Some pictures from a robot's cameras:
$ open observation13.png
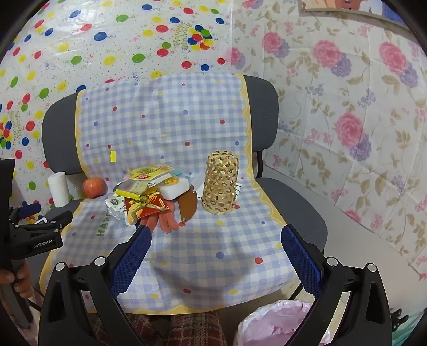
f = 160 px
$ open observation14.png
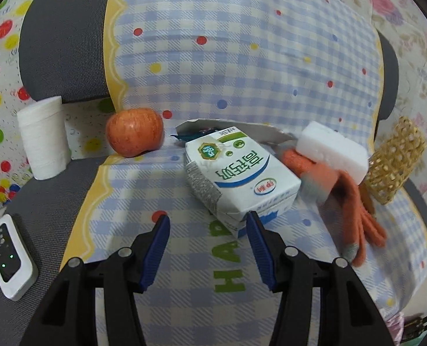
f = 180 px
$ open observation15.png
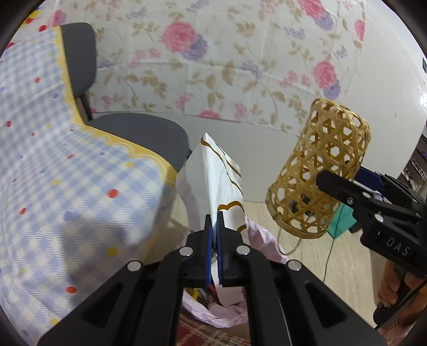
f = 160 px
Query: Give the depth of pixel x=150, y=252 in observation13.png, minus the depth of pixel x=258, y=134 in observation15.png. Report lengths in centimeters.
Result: -32.4 centimeters
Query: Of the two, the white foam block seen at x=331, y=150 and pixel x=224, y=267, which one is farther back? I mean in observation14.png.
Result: the white foam block seen at x=331, y=150
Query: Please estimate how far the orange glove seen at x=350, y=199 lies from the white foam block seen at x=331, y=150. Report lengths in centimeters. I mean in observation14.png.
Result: 7.1 centimeters
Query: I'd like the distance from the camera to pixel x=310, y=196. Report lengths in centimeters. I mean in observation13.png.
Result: 57.5 centimeters
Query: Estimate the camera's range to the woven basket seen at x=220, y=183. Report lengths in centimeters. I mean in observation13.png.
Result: 32.6 centimeters
